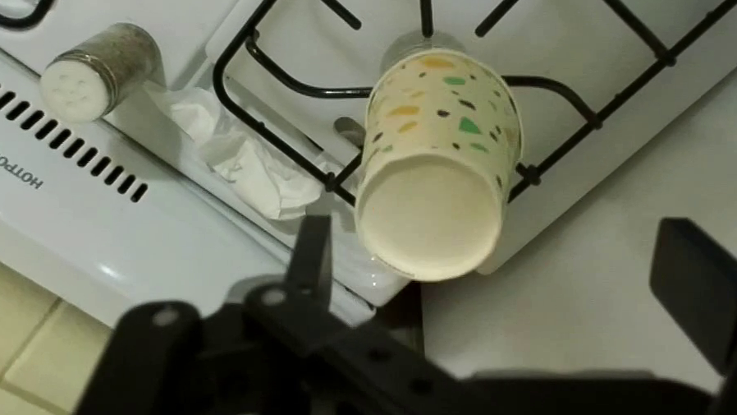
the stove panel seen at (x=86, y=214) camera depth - 42.1 centimetres
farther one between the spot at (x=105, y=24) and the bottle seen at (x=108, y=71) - the spot at (x=105, y=24)
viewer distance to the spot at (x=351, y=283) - 51.8 centimetres
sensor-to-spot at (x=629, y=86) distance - 41.6 centimetres
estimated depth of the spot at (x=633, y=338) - 37.8 centimetres
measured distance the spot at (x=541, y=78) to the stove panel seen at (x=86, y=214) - 32.9 centimetres
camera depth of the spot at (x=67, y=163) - 42.8 centimetres
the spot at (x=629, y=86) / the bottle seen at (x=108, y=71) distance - 34.5 centimetres
